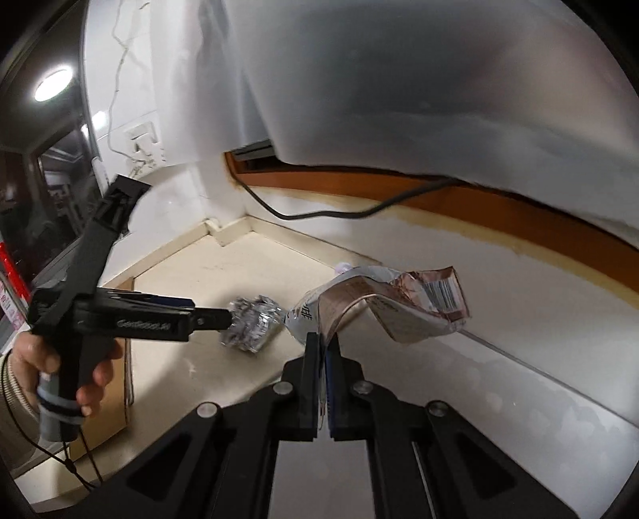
(1) The desk located at <192, 383> closer than the crumpled snack wrapper located at <383, 308>? Write 1 for yes and 0 for no.
Solution: 0
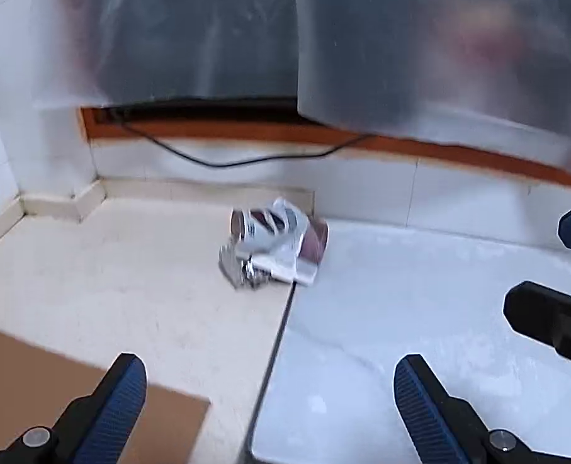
(2) The cream counter located at <116, 274> closer than the brown cardboard sheet located at <34, 412>? Write 1 for yes and 0 for no.
Solution: 0
